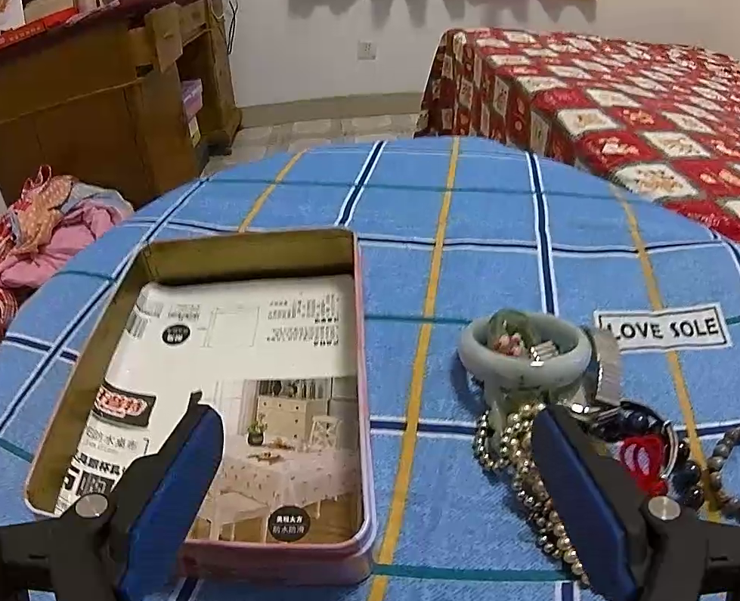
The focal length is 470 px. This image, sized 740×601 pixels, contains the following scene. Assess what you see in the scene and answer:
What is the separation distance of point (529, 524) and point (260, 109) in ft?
7.636

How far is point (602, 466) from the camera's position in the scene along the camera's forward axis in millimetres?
83

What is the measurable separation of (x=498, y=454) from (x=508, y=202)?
23.4 centimetres

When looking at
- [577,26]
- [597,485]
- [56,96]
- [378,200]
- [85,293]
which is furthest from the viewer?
[577,26]

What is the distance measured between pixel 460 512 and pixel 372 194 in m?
0.276

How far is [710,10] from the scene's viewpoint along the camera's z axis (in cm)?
170.5

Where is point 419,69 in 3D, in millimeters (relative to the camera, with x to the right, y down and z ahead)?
(245, -1143, 2094)

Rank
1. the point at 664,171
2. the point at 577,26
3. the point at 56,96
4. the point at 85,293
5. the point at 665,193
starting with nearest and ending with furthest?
the point at 85,293 < the point at 665,193 < the point at 664,171 < the point at 56,96 < the point at 577,26

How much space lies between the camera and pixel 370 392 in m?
0.248

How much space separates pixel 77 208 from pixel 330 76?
148.1cm

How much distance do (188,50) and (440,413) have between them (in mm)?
1850

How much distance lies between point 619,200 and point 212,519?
0.386 m

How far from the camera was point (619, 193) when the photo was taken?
0.374m

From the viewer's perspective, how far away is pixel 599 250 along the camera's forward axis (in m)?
0.317

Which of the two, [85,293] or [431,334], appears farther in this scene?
[85,293]

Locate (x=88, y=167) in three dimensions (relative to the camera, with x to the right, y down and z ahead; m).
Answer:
(-0.784, -0.362, 1.082)

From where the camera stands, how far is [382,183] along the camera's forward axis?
405 millimetres

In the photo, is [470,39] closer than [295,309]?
No

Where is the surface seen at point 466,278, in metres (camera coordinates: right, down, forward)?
(0.065, -0.015, 0.310)

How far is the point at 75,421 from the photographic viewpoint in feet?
0.647

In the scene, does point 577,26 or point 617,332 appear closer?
point 617,332

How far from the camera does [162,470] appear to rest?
0.269 feet

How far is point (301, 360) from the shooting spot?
0.863 ft
